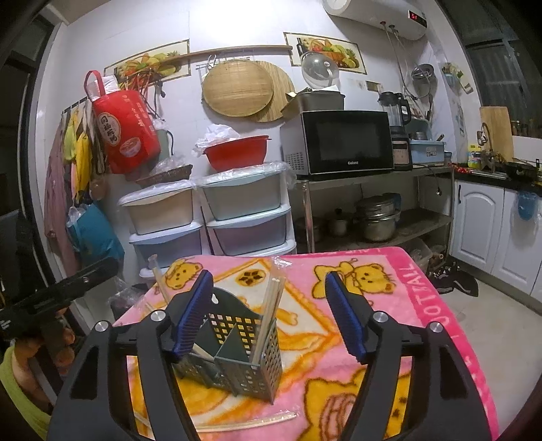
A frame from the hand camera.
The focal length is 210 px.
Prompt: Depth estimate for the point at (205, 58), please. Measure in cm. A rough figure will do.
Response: Approximately 87 centimeters

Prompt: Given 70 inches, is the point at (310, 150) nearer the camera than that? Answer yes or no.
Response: Yes

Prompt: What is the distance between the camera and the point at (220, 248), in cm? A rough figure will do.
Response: Approximately 86 centimeters

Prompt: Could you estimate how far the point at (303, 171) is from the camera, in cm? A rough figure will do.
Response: Approximately 85 centimeters

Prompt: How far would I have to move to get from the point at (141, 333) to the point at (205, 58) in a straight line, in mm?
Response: Approximately 1309 millimeters

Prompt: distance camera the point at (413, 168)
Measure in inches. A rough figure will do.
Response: Approximately 36 inches

